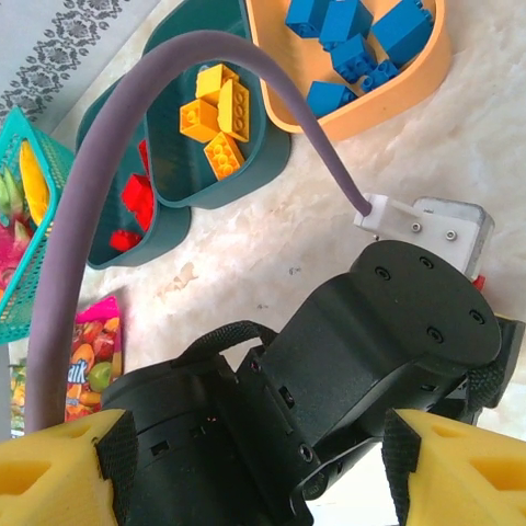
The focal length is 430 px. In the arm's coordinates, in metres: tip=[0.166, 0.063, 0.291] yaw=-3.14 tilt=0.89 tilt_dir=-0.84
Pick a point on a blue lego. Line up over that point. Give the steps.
Blue lego: at (402, 32)
Going straight down, the gripper lands at: (362, 403)
Error right in the image ≈ -0.046 m (as if seen from straight overhead; perspective puts the point's pixel right of the landing spot)
Error up in the image ≈ 0.271 m
Image right, in the arm's axes = (cos(yaw), sin(yaw)) = (cos(-3.14), sin(-3.14)) = (-1.000, -0.002)
Image up, in the arm's axes = (-sin(yaw), cos(yaw)) = (0.002, -1.000)
Move = error right · image right + error up · image up = -0.046 · (-1.000, -0.002) + 0.271 · (0.002, -1.000) = (0.047, -0.271) m
New position = tip + move = (0.166, 0.063) + (0.047, -0.271) = (0.213, -0.208) m
Distance to move = √(0.047² + (-0.271)²) = 0.275 m
Lined up already (within 0.02 m)? 0.275 ≥ 0.02, so no
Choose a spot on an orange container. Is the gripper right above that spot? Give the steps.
Orange container: at (305, 60)
Going straight down, the gripper lands at: (362, 403)
Error right in the image ≈ -0.160 m
Error up in the image ≈ 0.309 m
Image right, in the arm's axes = (cos(yaw), sin(yaw)) = (cos(-3.14), sin(-3.14)) = (-1.000, -0.002)
Image up, in the arm's axes = (-sin(yaw), cos(yaw)) = (0.002, -1.000)
Move = error right · image right + error up · image up = -0.160 · (-1.000, -0.002) + 0.309 · (0.002, -1.000) = (0.161, -0.309) m
New position = tip + move = (0.166, 0.063) + (0.161, -0.309) = (0.327, -0.246) m
Distance to move = √(0.161² + (-0.309)²) = 0.348 m
Lined up (within 0.02 m)? 0.348 ≥ 0.02, so no
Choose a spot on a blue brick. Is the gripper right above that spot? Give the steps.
Blue brick: at (349, 19)
Going straight down, the gripper lands at: (362, 403)
Error right in the image ≈ -0.093 m
Error up in the image ≈ 0.306 m
Image right, in the arm's axes = (cos(yaw), sin(yaw)) = (cos(-3.14), sin(-3.14)) = (-1.000, -0.002)
Image up, in the arm's axes = (-sin(yaw), cos(yaw)) = (0.002, -1.000)
Move = error right · image right + error up · image up = -0.093 · (-1.000, -0.002) + 0.306 · (0.002, -1.000) = (0.094, -0.306) m
New position = tip + move = (0.166, 0.063) + (0.094, -0.306) = (0.260, -0.243) m
Distance to move = √(0.094² + (-0.306)²) = 0.320 m
Lined up (within 0.02 m)? 0.320 ≥ 0.02, so no
